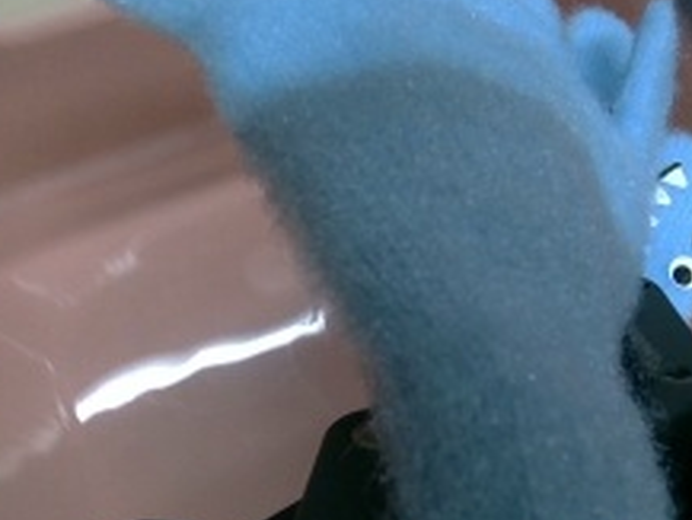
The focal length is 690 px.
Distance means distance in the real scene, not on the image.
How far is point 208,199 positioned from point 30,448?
7.8 centimetres

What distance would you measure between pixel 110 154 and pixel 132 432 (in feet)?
0.251

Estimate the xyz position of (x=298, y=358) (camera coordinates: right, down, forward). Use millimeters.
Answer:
(-12, 26, 189)

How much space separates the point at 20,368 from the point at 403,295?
0.502 ft

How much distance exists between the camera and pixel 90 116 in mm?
196

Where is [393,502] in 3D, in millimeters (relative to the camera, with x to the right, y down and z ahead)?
(5, 23, 66)

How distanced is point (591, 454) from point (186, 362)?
145 millimetres

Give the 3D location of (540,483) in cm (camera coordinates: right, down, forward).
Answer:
(1.8, 2.0, 6.0)

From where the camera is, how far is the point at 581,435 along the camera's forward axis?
0.208 feet

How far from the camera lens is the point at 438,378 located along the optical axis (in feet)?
0.224

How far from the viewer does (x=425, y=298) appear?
2.85 inches

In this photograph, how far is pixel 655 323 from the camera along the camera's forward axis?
0.294 ft

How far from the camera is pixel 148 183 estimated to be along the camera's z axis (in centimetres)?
21.0

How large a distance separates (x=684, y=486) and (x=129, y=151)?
6.98 inches

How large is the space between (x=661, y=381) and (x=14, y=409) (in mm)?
166

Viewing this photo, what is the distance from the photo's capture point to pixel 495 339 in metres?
0.069

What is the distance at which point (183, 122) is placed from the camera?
0.208 m

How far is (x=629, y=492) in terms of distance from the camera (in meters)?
0.061
